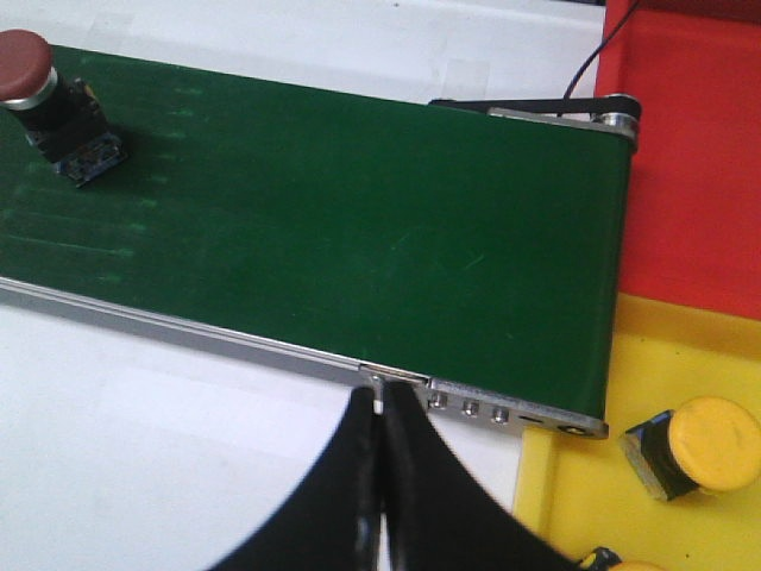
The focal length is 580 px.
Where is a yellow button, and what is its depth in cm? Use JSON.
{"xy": [702, 446], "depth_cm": 24.2}
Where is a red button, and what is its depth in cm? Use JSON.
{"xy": [46, 102], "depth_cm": 27.0}
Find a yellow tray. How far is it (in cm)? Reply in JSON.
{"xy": [665, 369], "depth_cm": 32.8}
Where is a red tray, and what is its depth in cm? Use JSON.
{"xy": [702, 156], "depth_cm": 37.9}
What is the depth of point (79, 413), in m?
0.341
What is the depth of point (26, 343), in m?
0.361
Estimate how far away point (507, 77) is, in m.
0.414
